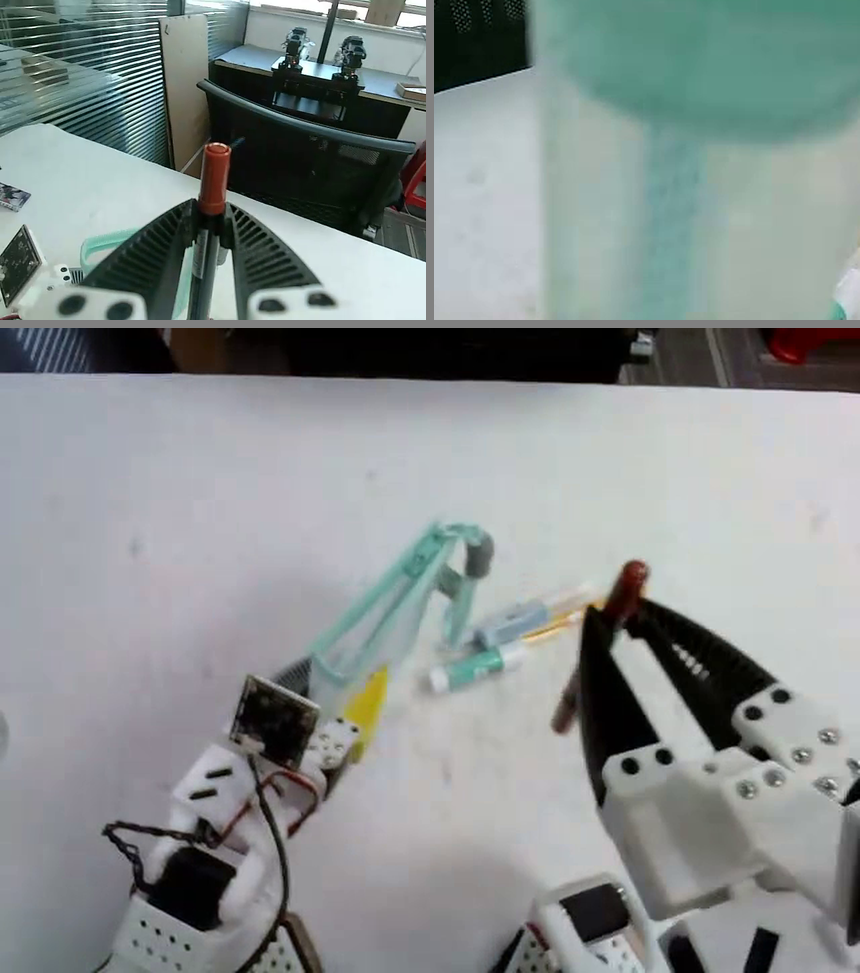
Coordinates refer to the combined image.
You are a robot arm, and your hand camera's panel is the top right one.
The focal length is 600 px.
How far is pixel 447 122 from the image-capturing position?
404 mm

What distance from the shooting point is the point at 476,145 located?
0.382m

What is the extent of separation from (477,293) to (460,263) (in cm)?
2.5

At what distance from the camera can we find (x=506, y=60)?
22.23 inches

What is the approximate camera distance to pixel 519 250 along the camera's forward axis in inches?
12.01

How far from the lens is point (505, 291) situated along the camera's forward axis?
0.931 ft

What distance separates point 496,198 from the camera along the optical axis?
339 mm

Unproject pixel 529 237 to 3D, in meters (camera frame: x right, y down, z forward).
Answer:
(-0.061, 0.041, 0.313)

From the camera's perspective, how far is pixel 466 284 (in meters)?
0.288

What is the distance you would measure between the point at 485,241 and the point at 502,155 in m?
0.075

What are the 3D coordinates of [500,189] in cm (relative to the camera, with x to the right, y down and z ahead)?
(-8.5, 1.7, 34.5)

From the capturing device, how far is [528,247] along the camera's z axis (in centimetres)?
30.7

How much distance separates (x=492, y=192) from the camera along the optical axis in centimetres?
34.5

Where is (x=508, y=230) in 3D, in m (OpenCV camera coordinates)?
(-0.074, 0.038, 0.317)
